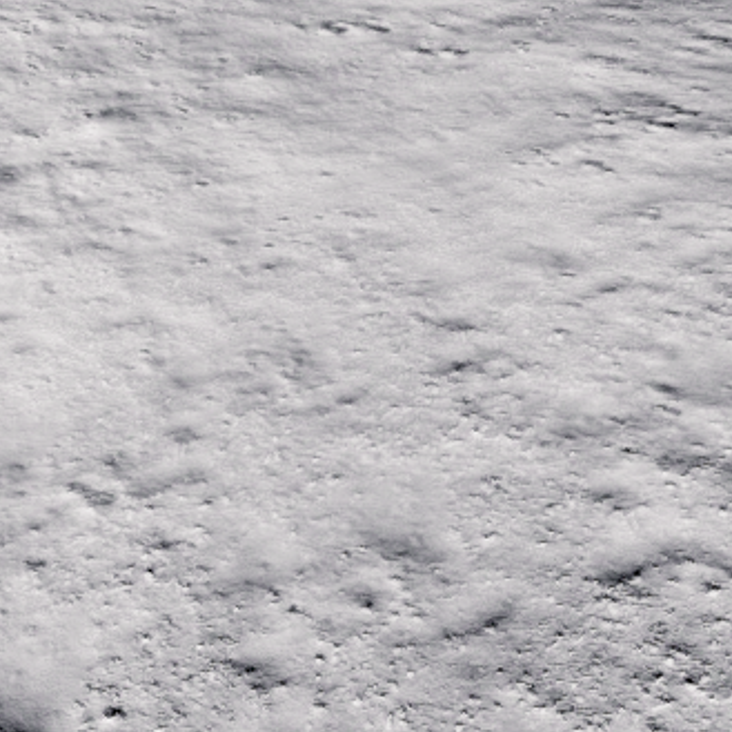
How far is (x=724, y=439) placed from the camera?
7.79 meters

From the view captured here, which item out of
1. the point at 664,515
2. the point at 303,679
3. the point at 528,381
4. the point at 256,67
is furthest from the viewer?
the point at 256,67

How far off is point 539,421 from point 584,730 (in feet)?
13.4

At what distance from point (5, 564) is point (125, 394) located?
308cm

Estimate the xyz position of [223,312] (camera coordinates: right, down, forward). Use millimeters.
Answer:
(-2230, -738, 12331)

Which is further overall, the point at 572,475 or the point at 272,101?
the point at 272,101

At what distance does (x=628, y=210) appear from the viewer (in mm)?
12335

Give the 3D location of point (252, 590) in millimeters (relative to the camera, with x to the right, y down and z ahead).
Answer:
(-1210, 2496, 7673)

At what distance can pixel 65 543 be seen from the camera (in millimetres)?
8875

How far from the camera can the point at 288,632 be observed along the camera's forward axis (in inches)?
281

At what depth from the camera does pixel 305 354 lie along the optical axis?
36.1 ft

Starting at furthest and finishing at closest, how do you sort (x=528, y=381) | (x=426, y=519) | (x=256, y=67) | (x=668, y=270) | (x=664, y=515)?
(x=256, y=67) > (x=668, y=270) > (x=528, y=381) > (x=426, y=519) > (x=664, y=515)

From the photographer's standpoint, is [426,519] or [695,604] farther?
[426,519]

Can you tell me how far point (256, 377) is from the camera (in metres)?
10.8

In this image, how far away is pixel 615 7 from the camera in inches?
833

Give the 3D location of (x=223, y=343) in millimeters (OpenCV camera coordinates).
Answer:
(-2136, -226, 11699)

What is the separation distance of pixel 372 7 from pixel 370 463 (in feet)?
58.2

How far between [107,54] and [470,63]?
9.55m

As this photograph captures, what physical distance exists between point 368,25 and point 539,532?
17822 millimetres

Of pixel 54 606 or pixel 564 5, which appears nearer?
pixel 54 606

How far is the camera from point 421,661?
21.2 feet

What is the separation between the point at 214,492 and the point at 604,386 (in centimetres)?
513

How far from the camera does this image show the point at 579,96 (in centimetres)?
1649
